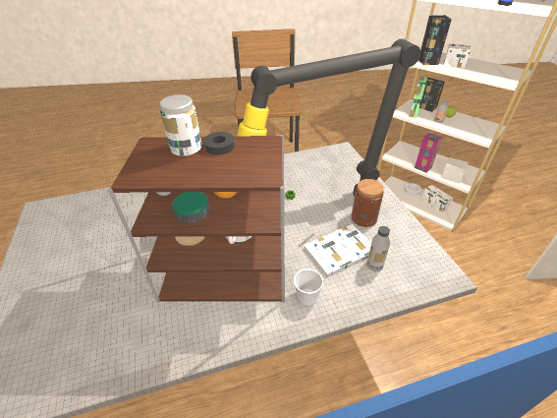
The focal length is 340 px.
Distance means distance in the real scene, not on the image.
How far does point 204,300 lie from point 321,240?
1.325 feet

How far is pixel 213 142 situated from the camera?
31.69 inches

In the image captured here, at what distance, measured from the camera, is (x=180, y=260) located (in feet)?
2.931

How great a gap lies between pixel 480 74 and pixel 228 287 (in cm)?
148.4

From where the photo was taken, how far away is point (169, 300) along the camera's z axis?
0.964 metres

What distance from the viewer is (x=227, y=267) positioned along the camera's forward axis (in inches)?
34.45

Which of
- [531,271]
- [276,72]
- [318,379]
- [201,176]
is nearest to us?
[201,176]

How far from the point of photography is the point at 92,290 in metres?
0.996

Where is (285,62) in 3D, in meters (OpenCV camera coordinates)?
(0.045, -1.023, 2.387)

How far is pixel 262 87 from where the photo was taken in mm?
900

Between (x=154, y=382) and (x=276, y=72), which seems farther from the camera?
(x=276, y=72)

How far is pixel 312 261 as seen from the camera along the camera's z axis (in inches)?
41.97

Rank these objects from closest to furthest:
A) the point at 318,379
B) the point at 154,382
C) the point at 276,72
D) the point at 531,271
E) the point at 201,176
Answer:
the point at 201,176 < the point at 154,382 < the point at 276,72 < the point at 318,379 < the point at 531,271

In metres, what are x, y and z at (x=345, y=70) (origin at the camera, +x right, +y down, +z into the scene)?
(0.181, -0.377, 0.932)

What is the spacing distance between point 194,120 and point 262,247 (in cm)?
37.4

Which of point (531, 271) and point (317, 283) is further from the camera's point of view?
point (531, 271)

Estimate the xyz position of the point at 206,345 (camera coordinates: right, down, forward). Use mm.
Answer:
(-182, 344, 871)

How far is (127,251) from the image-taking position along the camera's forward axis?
3.627ft

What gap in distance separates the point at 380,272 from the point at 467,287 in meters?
0.237

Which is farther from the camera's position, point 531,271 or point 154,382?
point 531,271

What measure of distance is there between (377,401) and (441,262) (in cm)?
67.9

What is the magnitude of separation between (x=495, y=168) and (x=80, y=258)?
2647mm

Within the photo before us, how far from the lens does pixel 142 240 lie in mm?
1140
